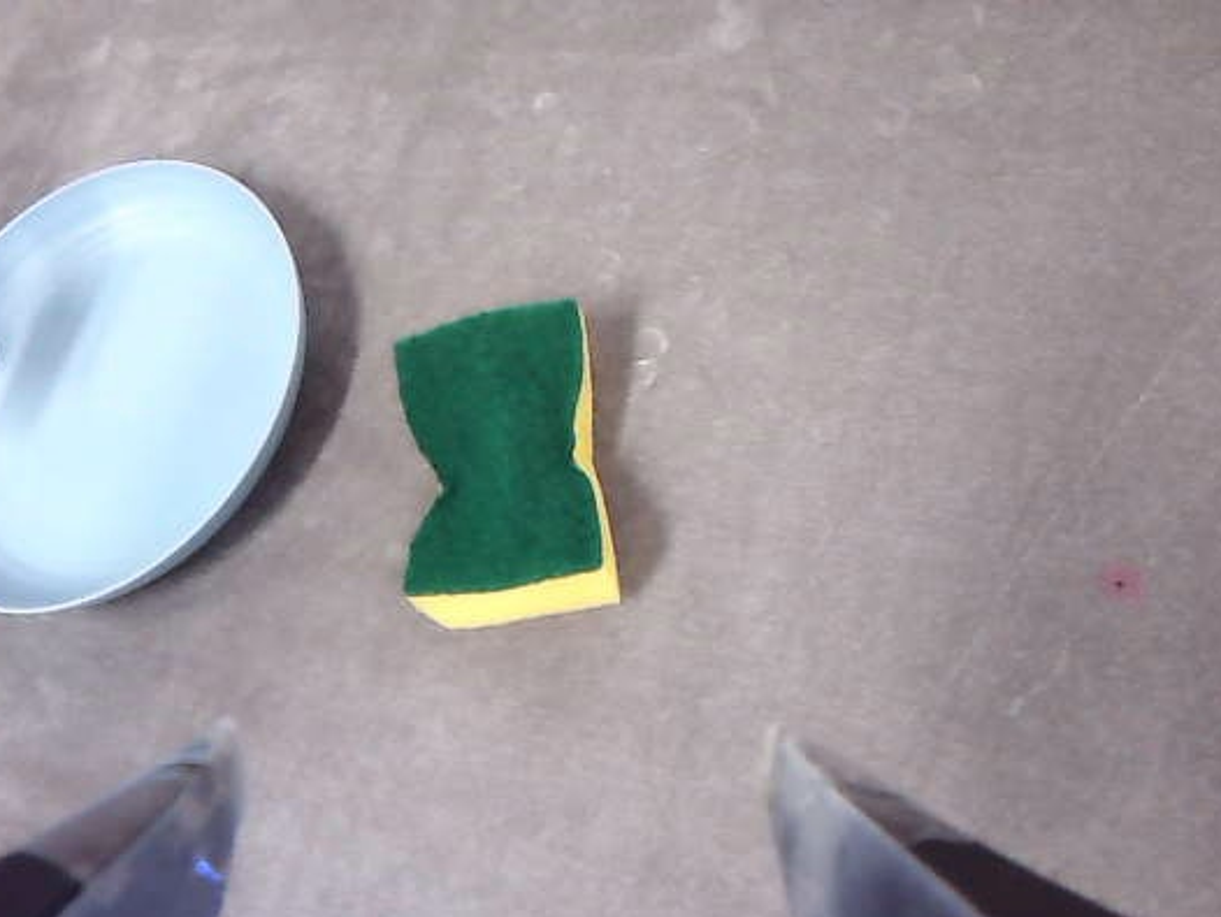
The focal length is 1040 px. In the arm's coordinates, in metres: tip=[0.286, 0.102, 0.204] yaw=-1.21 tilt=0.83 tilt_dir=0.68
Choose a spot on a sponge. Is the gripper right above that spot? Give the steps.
Sponge: at (514, 544)
Where the gripper would land: (718, 898)
Offset right in the image ≈ -0.051 m
Offset up in the image ≈ 0.103 m
Image right, in the arm's axes = (cos(yaw), sin(yaw)) = (cos(-1.21), sin(-1.21)) = (0.353, -0.936)
Image up, in the arm's axes = (-sin(yaw), cos(yaw)) = (0.936, 0.353)
Move = offset right × image right + offset up × image up = -0.051 × (0.353, -0.936) + 0.103 × (0.936, 0.353) = (0.078, 0.084) m
Target = tip + move = (0.286, 0.102) + (0.078, 0.084) = (0.364, 0.186) m
Distance to move = √(0.078² + 0.084²) = 0.115 m
Lined up (within 0.02 m)? 0.115 ≥ 0.02, so no
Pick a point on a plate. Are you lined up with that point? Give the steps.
Plate: at (135, 307)
Where the gripper would land: (718, 898)
Offset right in the image ≈ -0.231 m
Offset up in the image ≈ 0.246 m
Image right, in the arm's axes = (cos(yaw), sin(yaw)) = (cos(-1.21), sin(-1.21)) = (0.353, -0.936)
Image up, in the arm's axes = (-sin(yaw), cos(yaw)) = (0.936, 0.353)
Move = offset right × image right + offset up × image up = -0.231 × (0.353, -0.936) + 0.246 × (0.936, 0.353) = (0.149, 0.303) m
Target = tip + move = (0.286, 0.102) + (0.149, 0.303) = (0.435, 0.405) m
Distance to move = √(0.149² + 0.303²) = 0.338 m
Lined up (within 0.02 m)? 0.338 ≥ 0.02, so no
